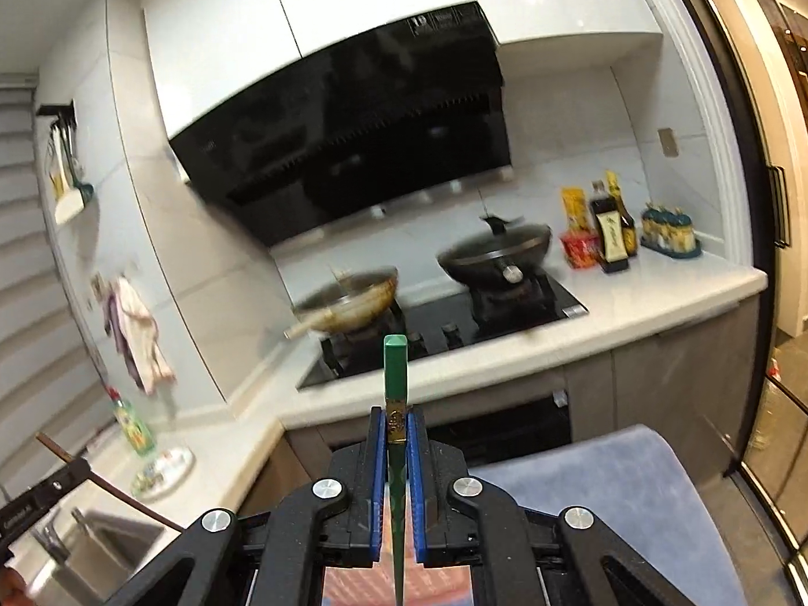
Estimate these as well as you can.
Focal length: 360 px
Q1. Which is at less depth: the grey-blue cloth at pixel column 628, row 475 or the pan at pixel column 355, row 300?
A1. grey-blue cloth

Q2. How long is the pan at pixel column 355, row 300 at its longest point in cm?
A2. 28.2

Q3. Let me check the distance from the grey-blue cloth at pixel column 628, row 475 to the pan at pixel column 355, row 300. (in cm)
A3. 70.8

